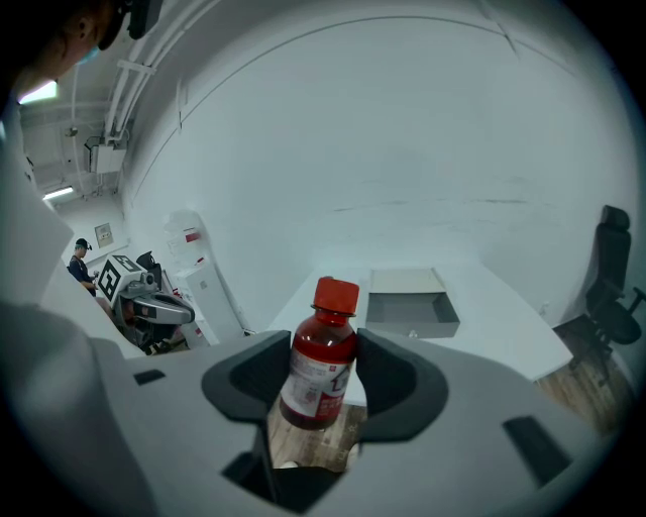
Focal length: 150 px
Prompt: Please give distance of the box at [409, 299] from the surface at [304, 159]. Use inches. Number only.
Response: 26.4

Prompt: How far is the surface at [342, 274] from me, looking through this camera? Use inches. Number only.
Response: 26.7

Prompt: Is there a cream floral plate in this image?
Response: No.

